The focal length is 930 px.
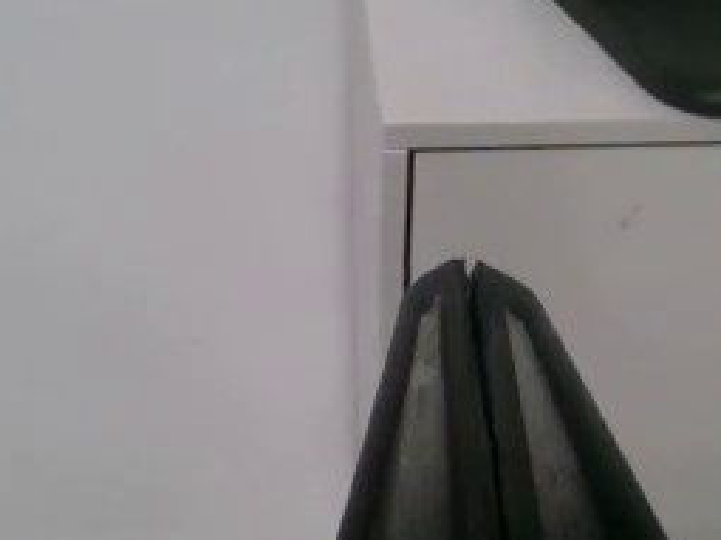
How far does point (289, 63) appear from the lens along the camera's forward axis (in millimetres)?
582

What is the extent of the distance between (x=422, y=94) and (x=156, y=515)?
2.042 ft

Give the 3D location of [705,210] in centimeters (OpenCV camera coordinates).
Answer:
(12.6, -2.2, 33.8)

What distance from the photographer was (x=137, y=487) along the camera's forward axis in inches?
31.74

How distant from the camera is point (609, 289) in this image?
0.357 metres

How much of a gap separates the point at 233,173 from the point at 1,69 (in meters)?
0.153

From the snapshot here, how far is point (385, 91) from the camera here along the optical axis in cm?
31.4

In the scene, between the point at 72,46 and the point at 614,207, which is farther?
the point at 72,46

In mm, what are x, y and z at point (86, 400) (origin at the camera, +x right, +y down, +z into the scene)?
(-219, 104, 738)

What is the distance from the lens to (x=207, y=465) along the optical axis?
794 mm

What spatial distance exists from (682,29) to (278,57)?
0.300m

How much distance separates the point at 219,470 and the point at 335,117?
0.351 m

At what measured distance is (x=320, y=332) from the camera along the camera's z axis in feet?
2.320

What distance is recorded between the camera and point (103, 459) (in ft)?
2.560

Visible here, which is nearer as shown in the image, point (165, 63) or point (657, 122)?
point (657, 122)

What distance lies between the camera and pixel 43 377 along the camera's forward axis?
2.366 ft

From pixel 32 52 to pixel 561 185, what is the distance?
0.378 m

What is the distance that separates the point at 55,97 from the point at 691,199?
409 mm

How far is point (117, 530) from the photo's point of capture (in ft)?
2.757

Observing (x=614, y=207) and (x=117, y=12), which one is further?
(x=117, y=12)

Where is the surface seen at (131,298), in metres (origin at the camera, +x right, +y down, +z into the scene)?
(-0.168, 0.021, 0.681)
